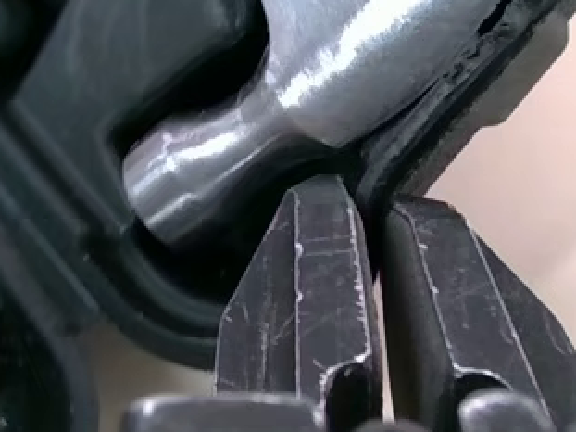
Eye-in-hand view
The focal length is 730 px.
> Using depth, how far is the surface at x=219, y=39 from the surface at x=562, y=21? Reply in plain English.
approx 4.8 cm
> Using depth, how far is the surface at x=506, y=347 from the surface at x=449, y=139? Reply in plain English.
approx 4.1 cm
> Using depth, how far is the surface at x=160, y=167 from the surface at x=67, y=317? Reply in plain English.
approx 3.3 cm
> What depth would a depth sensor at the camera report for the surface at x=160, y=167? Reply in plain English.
I'd say 11.6 cm.
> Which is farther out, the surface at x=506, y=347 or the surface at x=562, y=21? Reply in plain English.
Probably the surface at x=562, y=21.
